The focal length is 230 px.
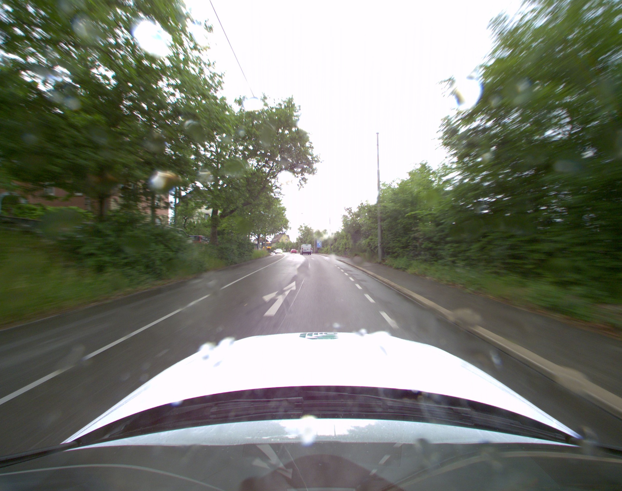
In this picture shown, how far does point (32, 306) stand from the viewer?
546cm

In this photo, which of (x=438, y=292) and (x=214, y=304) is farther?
(x=438, y=292)

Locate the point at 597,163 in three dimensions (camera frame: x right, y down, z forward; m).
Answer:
(5.15, -1.46, 4.25)

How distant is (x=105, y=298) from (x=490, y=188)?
12.0 meters

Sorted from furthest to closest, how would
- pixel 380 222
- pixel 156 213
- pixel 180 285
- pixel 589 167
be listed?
pixel 380 222, pixel 156 213, pixel 180 285, pixel 589 167

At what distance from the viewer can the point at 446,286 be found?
759 cm

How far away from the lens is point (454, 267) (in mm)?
8109

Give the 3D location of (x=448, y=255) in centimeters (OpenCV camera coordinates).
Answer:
(517, 43, 901)

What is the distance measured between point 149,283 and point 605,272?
13.4 m

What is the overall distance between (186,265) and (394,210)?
1274cm

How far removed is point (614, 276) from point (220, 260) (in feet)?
62.9

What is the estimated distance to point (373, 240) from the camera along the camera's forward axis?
20.5 m

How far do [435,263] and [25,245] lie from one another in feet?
49.5

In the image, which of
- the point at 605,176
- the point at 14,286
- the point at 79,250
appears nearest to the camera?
the point at 605,176

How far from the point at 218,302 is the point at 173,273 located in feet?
20.7

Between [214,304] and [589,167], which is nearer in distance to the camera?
[589,167]

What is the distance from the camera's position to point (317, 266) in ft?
55.0

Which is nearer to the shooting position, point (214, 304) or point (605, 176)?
point (605, 176)

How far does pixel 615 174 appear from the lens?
374cm

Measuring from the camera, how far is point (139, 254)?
30.6ft

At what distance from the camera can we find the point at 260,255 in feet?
107

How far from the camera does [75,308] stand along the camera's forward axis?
251 inches

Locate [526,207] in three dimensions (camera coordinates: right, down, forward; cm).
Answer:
(513, -88, 565)
